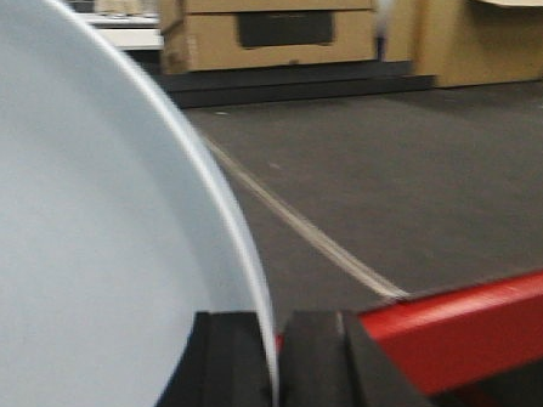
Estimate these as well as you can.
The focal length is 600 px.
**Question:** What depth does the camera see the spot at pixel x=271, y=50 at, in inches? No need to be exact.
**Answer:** 60 inches

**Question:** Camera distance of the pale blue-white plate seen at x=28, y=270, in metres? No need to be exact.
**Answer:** 0.15 metres

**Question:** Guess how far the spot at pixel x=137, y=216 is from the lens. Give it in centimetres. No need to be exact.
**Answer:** 14 centimetres

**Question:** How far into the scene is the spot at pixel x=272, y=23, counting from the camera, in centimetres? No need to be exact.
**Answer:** 149 centimetres

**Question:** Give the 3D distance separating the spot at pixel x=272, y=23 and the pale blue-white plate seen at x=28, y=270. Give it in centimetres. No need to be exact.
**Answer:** 143 centimetres

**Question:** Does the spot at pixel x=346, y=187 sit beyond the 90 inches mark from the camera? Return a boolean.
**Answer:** false

